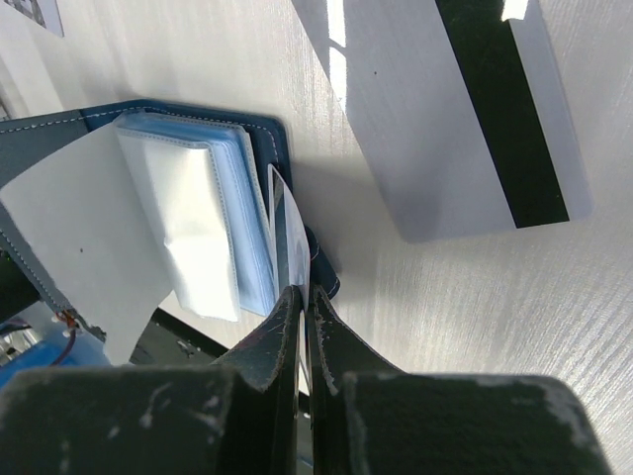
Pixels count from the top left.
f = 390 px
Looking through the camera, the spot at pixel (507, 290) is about 11.8 cm away.
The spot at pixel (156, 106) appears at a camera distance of 16.3 cm.
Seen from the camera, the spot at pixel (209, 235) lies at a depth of 15.9 cm.
